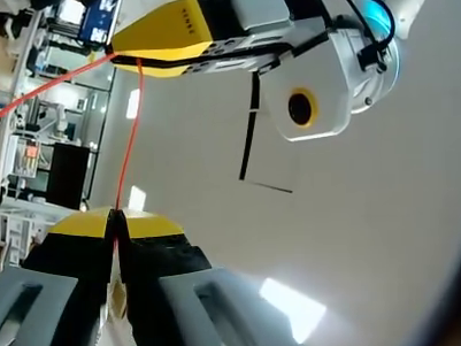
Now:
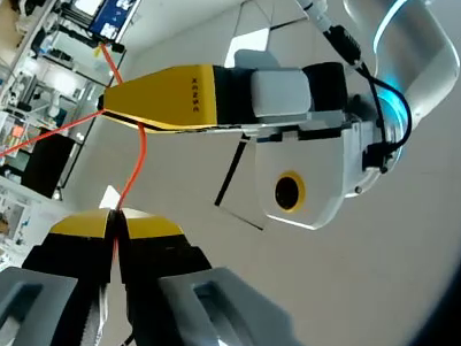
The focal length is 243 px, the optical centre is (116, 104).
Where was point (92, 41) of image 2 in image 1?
[84, 49]
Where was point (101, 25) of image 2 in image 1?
[90, 31]
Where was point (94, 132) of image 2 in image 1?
[106, 139]
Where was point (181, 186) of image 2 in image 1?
[202, 170]
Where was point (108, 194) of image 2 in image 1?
[133, 195]
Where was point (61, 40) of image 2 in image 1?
[54, 55]
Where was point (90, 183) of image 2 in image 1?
[113, 188]
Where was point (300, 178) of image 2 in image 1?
[308, 91]
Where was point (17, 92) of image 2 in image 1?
[23, 113]
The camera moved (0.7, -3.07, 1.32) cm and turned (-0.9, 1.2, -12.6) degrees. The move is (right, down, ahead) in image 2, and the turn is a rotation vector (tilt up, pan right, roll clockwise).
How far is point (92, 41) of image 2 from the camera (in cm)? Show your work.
Same point in image 1: (84, 49)
Lens distortion: small
Without the rotation = (84, 49) rotated by (0.9, -1.2, 12.6) degrees = (92, 39)
Parallax in y = 39 - 41 = -2 px, too small to triangulate
Depth ~ 332.7 cm
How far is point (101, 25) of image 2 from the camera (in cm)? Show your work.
Same point in image 1: (90, 31)
Lens distortion: small
Without the rotation = (90, 31) rotated by (0.9, -1.2, 12.6) degrees = (102, 22)
Parallax in y = 22 - 25 = -3 px, too small to triangulate
Depth ~ 237.7 cm
